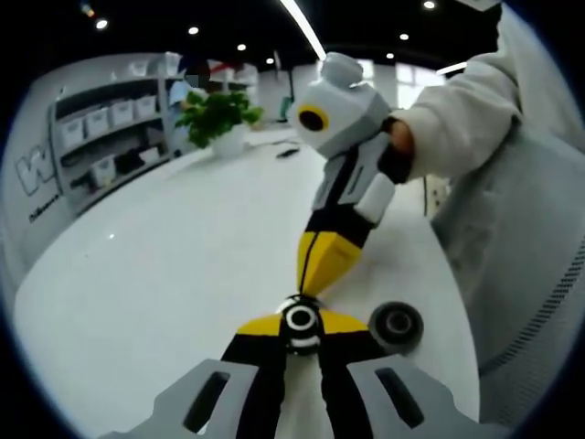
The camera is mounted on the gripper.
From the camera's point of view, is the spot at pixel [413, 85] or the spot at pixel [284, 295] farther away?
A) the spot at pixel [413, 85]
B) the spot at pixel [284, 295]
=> A) the spot at pixel [413, 85]
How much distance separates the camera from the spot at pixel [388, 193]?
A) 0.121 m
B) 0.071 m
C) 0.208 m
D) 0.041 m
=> A) 0.121 m
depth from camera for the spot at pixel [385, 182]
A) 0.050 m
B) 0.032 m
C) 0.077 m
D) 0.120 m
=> D) 0.120 m
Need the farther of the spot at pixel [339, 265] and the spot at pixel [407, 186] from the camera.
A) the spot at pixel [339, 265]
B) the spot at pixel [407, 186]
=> B) the spot at pixel [407, 186]
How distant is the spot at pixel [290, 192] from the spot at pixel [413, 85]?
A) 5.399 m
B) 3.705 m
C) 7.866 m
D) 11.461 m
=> A) 5.399 m
